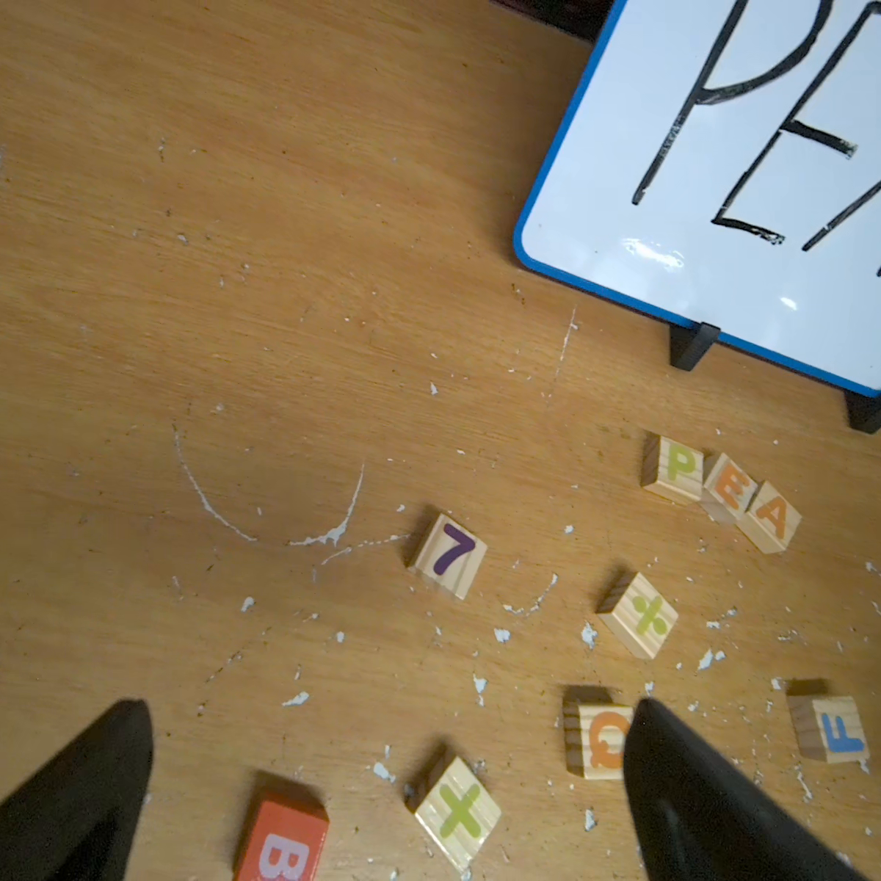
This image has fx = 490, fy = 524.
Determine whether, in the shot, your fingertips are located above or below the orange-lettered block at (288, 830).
The fingertips appear above the orange-lettered block at (288, 830) in the shot.

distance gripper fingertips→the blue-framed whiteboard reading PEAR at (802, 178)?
I estimate 14 inches.

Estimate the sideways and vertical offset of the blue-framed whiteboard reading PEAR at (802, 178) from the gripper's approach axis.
It's 9 inches right and 3 inches up.

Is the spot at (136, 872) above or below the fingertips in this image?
The spot at (136, 872) appears below the fingertips in the image.

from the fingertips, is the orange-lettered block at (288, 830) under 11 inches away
Yes.

